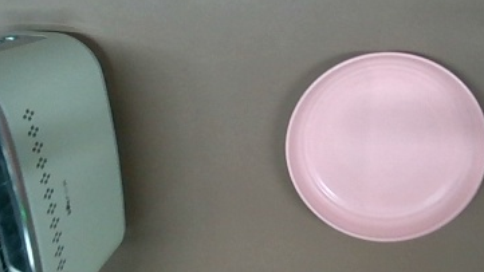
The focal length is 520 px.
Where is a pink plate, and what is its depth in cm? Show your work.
Pixel: (386, 133)
Edges: (387, 52), (387, 240)
Span in pixels = 240 - 52 = 188 px
True span: about 19.9 cm
Distance from the camera = focal length * true span / span in pixels = 520 * 19.9 / 188 = 55.0 cm
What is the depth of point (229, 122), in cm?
54.0
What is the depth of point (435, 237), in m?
0.567
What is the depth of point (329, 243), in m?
0.577
